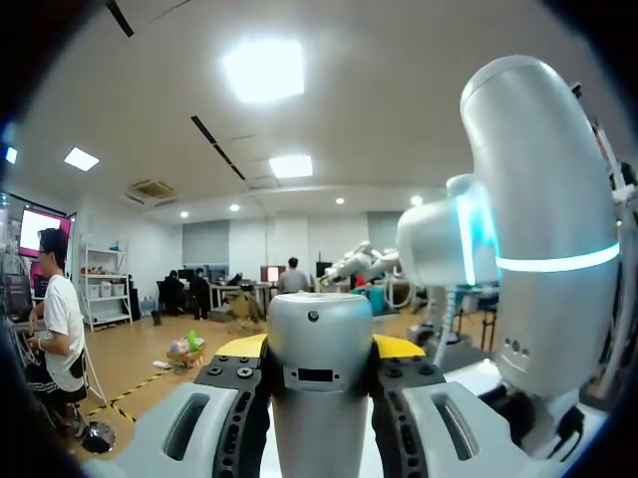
**Question:** Of pixel (187, 347) and pixel (246, 175), which sits deeper in the scene? Answer in a sentence.
**Answer:** Looking at pixel (187, 347) and pixel (246, 175), the one further back is pixel (246, 175).

**Question:** How much more distant from the viewpoint is pixel (412, 196) than pixel (375, 295)? Give it in cm. No need to be exact. Answer in a sentence.
**Answer:** Relative to pixel (375, 295), pixel (412, 196) is further back by 294 cm.

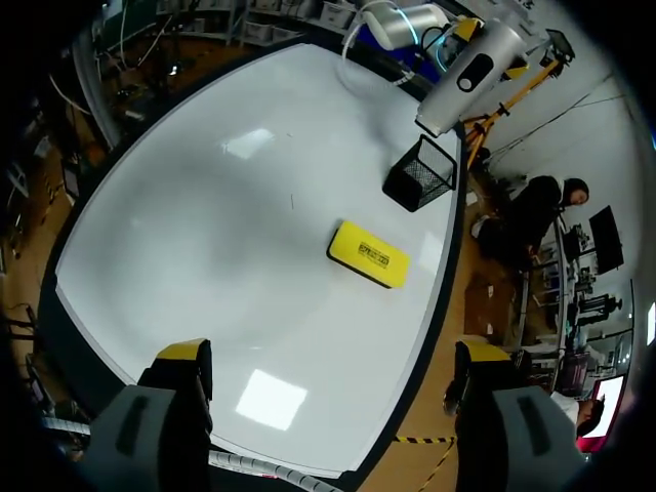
**Question:** Of pixel (175, 252) and pixel (277, 127), which sits deeper in the scene? Answer in a sentence.
**Answer:** Looking at pixel (175, 252) and pixel (277, 127), the one further back is pixel (277, 127).

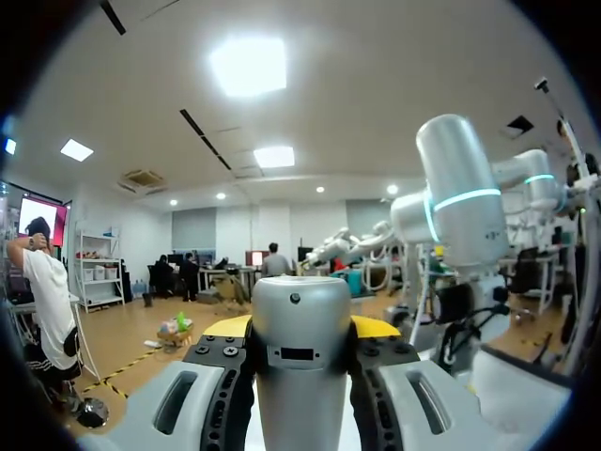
**Question:** Of the probe at (300, 357) and pixel (270, 204), which sits deeper in the scene? Answer in a sentence.
**Answer:** Looking at the probe at (300, 357) and pixel (270, 204), the one further back is pixel (270, 204).

